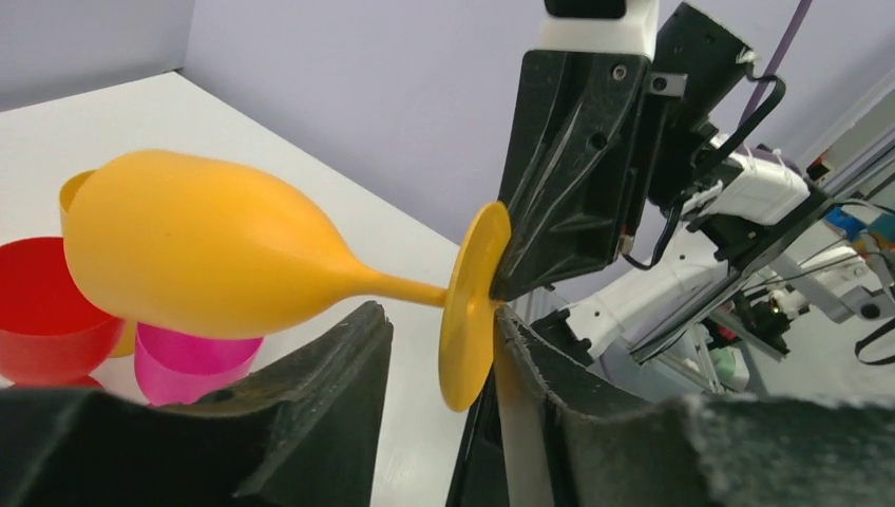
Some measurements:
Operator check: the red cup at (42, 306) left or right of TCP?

Left.

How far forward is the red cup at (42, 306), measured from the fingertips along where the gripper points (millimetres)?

93 millimetres.

